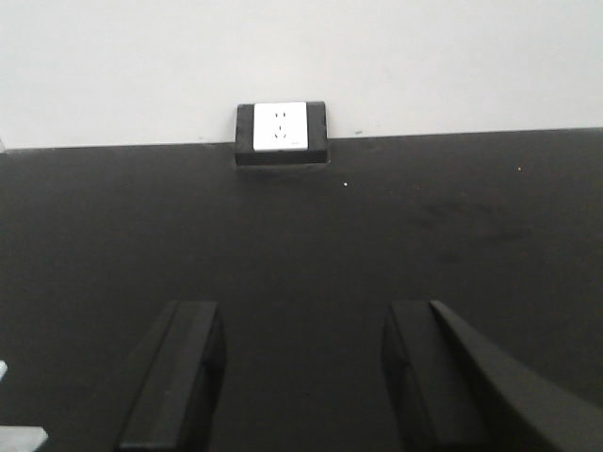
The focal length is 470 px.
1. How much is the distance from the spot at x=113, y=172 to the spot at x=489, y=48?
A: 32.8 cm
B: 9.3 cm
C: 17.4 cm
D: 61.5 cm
D
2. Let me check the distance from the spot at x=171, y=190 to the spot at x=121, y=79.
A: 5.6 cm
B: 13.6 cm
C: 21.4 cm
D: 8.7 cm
C
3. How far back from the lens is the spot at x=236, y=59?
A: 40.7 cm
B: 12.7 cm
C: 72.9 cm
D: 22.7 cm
C
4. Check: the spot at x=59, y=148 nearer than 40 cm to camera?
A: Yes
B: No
B
